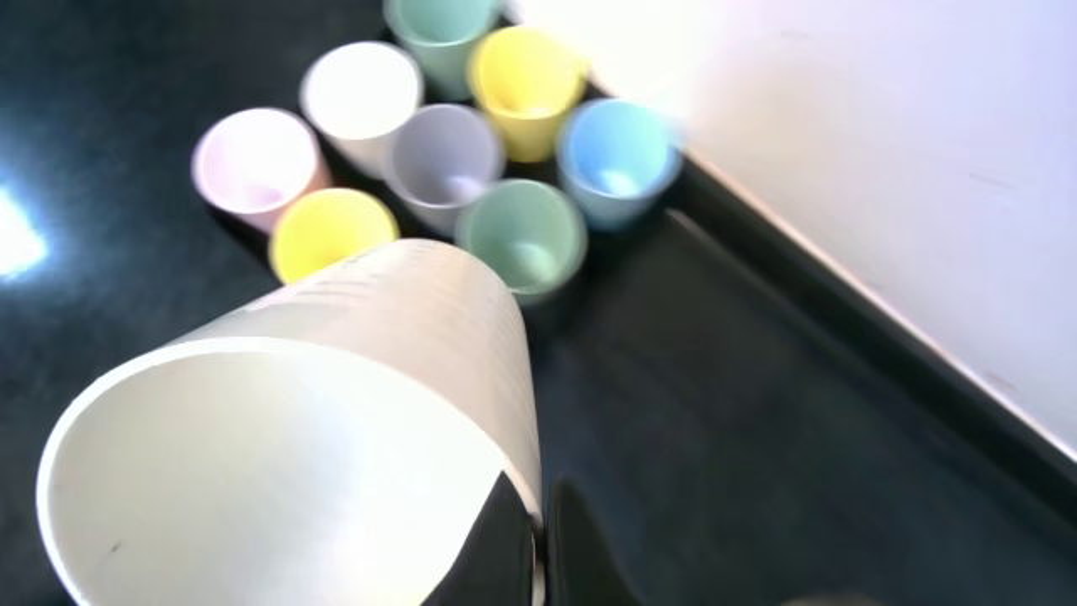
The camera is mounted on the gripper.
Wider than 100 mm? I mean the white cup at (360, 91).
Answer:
no
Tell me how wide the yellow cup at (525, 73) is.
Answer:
75 mm
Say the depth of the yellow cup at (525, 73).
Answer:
391 mm
